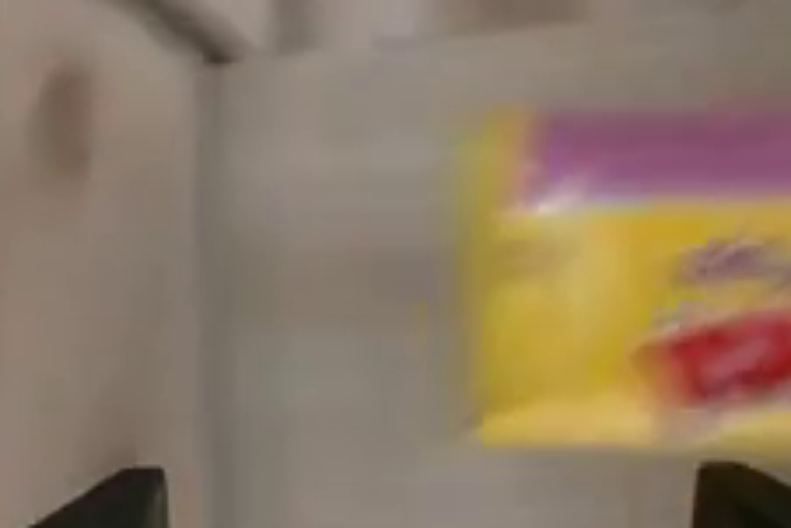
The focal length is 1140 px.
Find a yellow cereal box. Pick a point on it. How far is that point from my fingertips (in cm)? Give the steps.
Where the fingertips would meet: pixel (447, 510), depth ≈ 10.9 cm
Yellow cereal box: pixel (761, 277), depth ≈ 13.2 cm
Ahead = object depth - fingertip depth = 13.2 - 10.9 = 2.3 cm
Right of the fingertips ≈ 3.9 cm
Down from the fingertips ≈ -2.3 cm
Straight-line distance = √(ahead² + right² + down²) = √(2.3² + 3.9² + (-2.3)²) = 5.1 cm
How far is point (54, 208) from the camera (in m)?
0.34
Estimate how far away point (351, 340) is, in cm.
27.1
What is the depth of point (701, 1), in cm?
29.7
